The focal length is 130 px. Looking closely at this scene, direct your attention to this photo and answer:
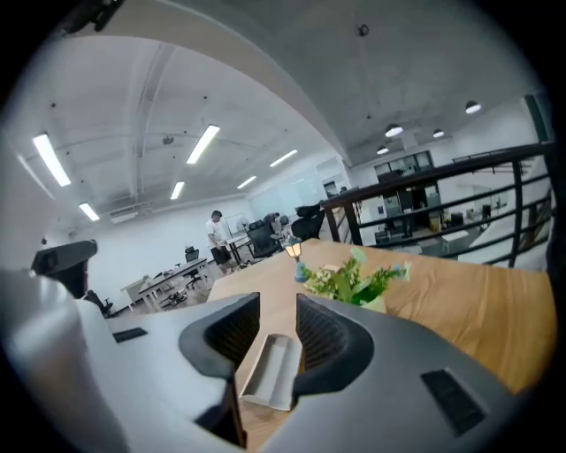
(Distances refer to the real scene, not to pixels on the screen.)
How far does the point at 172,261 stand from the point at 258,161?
5.441 metres

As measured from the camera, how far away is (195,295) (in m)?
2.641

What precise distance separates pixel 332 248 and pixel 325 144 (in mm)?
5237

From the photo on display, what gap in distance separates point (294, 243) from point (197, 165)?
16.142 ft

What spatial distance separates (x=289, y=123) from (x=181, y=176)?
403.9cm

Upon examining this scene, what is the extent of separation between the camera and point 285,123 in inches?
138.01

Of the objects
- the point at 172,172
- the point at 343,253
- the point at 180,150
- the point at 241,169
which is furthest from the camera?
the point at 241,169

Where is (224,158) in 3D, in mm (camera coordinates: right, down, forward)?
(-2017, -2464, 4220)

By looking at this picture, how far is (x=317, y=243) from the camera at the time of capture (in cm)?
87.3

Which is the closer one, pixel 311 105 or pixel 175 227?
pixel 311 105

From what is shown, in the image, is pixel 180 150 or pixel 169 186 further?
pixel 169 186

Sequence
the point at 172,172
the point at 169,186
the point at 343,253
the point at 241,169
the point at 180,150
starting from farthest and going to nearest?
the point at 241,169 > the point at 169,186 > the point at 172,172 > the point at 180,150 > the point at 343,253

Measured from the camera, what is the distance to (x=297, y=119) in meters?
3.411

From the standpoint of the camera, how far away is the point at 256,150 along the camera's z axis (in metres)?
4.590

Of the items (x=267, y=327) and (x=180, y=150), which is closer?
(x=267, y=327)

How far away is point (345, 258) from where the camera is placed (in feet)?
1.834

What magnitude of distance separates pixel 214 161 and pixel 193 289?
4.105m

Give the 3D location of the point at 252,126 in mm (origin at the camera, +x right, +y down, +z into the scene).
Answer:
(-811, -2862, 3208)

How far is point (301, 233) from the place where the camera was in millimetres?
1502

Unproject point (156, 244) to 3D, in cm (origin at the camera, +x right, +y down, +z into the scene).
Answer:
(-469.6, 61.0, 397.6)

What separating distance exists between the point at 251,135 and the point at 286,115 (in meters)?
1.222

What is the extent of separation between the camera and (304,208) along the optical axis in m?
1.352

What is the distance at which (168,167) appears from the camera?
308.5cm
